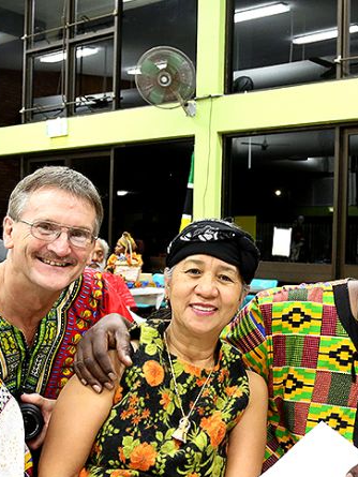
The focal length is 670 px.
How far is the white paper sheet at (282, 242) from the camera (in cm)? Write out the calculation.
Edge pixels: (282, 227), (280, 257)
Actual size ≈ 34.0 cm
Size in pixels = sqrt((282 - 280)^2 + (257 - 227)^2) = 30 px
Depth = focal length * actual size / size in pixels = 670 * 34.0 / 30 = 759.3 cm
